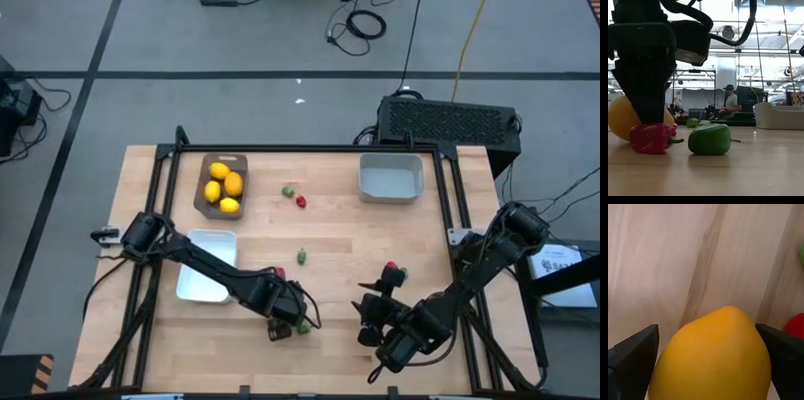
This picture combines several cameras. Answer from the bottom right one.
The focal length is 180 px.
Distance from the claw tips to the yellow-orange lemon near [715, 351] is estimated at 37 millimeters.
